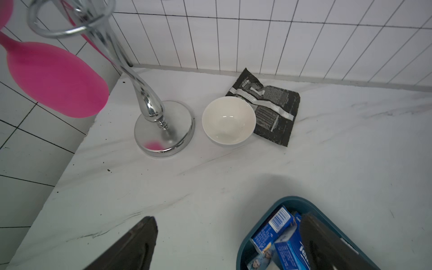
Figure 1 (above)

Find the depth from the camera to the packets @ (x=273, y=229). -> 24.1 centimeters.
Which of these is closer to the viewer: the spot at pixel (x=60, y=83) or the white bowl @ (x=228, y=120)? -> The spot at pixel (x=60, y=83) is the nearer one.
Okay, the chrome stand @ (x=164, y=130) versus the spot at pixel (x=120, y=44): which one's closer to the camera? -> I'd say the chrome stand @ (x=164, y=130).
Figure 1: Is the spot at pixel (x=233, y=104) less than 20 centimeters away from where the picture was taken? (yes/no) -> No.
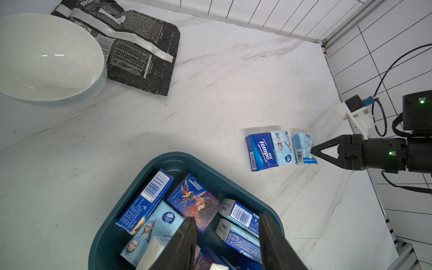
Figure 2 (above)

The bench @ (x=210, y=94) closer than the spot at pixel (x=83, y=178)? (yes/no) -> No.
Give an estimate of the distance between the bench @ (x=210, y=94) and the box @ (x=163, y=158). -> The distance is about 17.9 centimeters.
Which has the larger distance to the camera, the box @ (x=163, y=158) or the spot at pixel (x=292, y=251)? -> The box @ (x=163, y=158) is the farther one.
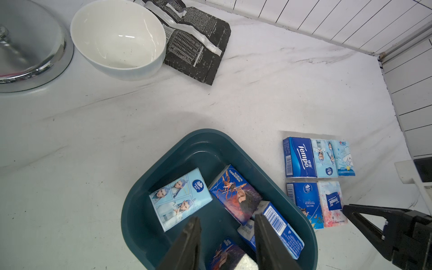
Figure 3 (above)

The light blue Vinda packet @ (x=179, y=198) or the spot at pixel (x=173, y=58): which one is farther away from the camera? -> The farther one is the spot at pixel (x=173, y=58).
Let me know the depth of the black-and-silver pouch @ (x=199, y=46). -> About 29.9 centimeters from the camera.
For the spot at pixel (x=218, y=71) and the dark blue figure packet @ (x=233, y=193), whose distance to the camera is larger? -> The spot at pixel (x=218, y=71) is further away.
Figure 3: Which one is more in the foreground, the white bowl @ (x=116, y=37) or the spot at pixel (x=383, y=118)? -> It looks like the white bowl @ (x=116, y=37) is nearer.
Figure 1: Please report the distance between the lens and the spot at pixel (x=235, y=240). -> Maybe 28.4 centimeters.
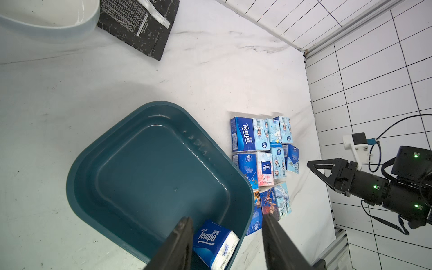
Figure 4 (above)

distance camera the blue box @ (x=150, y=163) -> Close to 24.6 centimeters.
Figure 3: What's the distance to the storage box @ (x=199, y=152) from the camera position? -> It's 25.9 centimeters away.
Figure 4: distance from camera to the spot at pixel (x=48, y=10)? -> The spot at pixel (x=48, y=10) sits about 20.4 centimeters away.
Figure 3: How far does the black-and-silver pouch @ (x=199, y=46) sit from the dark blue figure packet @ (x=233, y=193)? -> It comes to 26.4 centimeters.
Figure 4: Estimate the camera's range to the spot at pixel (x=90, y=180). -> 19.5 centimeters, roughly.
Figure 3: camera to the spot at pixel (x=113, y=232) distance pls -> The depth is 20.3 centimeters.
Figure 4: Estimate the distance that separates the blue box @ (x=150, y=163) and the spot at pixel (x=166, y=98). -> Just about 11.3 centimeters.
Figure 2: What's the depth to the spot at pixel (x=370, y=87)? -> 51.8 centimeters.
